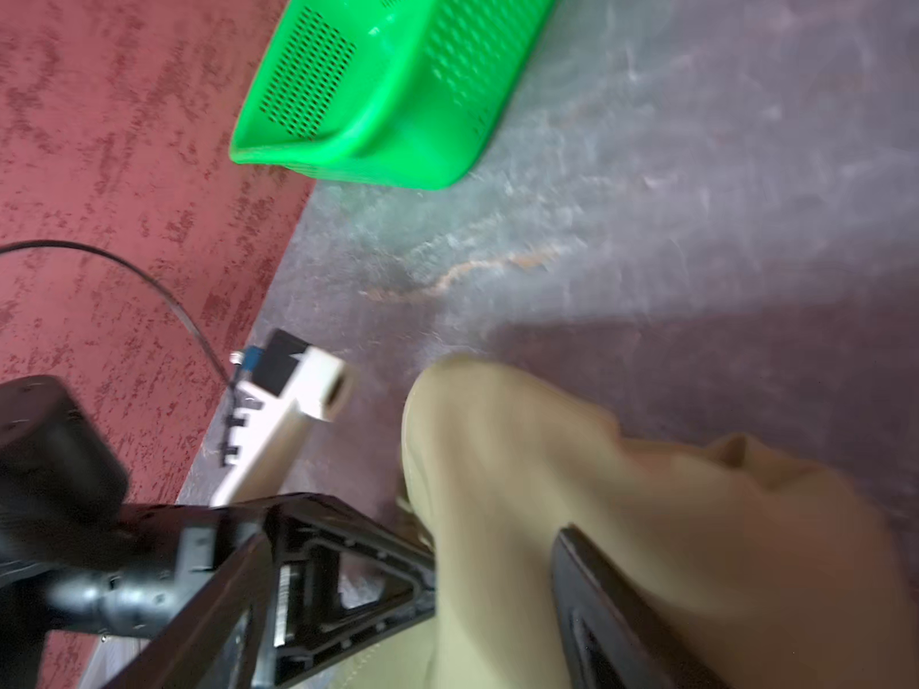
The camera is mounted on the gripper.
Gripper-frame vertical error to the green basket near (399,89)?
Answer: up 4.1 inches
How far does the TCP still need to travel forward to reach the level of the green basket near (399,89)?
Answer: around 6.6 inches
